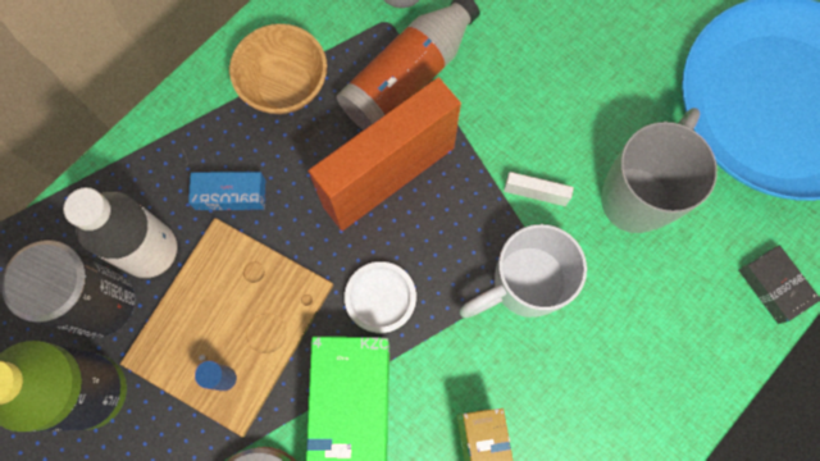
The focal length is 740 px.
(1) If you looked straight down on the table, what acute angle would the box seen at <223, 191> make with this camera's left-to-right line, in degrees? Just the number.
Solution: 1
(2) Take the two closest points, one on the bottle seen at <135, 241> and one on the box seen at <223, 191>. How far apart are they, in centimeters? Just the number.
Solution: 3.0
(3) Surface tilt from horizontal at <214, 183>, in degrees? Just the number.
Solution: 0
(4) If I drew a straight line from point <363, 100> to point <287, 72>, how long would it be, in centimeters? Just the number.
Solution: 10.8
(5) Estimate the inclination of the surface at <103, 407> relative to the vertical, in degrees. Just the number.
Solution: 0
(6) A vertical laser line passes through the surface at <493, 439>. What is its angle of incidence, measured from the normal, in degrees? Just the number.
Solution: 0
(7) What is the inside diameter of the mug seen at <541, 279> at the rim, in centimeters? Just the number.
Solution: 7.1
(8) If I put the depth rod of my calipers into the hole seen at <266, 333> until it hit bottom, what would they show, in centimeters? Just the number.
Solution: 0.3
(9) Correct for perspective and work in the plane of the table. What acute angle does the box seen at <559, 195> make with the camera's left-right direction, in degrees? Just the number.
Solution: 14
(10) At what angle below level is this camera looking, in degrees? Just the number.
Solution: 75
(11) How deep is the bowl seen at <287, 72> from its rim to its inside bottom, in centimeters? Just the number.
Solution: 3.7
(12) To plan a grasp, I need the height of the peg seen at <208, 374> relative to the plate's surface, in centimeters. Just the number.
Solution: 5.7
